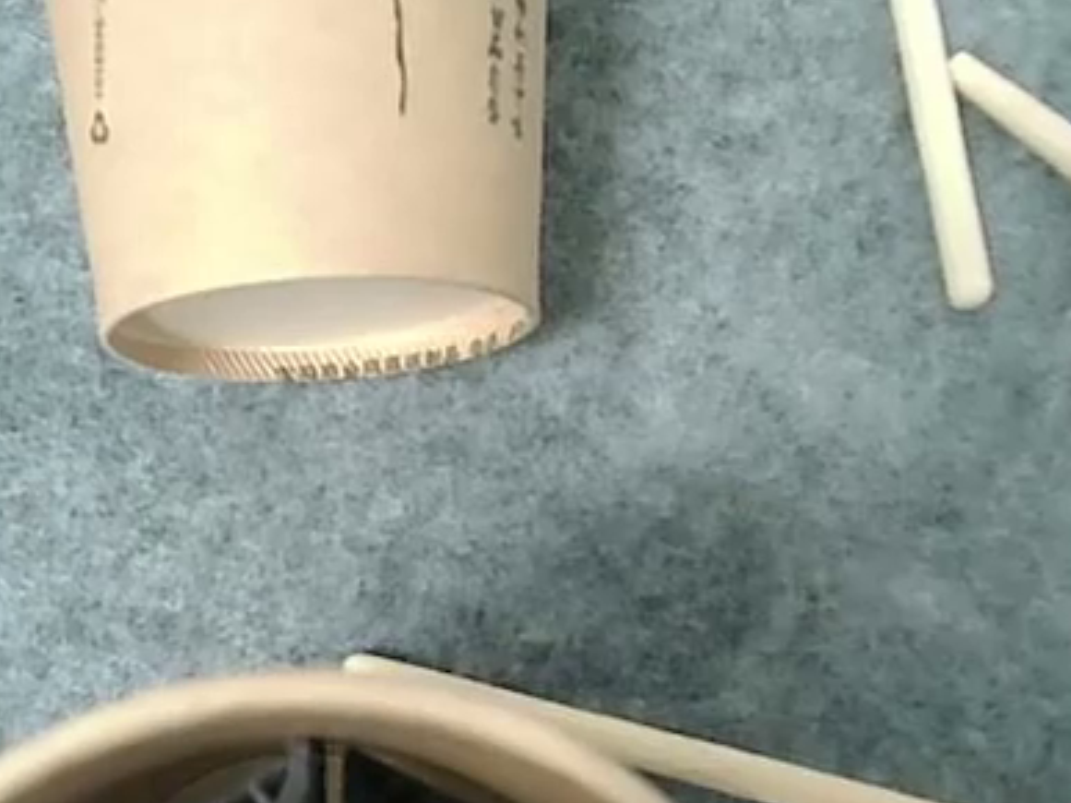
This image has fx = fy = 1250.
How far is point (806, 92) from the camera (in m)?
0.173
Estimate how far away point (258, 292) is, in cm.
13.0
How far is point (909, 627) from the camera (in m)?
0.161
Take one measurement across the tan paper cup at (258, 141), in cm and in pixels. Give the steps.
Physical size ~ 5.2 cm
Opposite edges: (70, 141), (541, 141)
Apparent size = 541 - 70 = 471 px
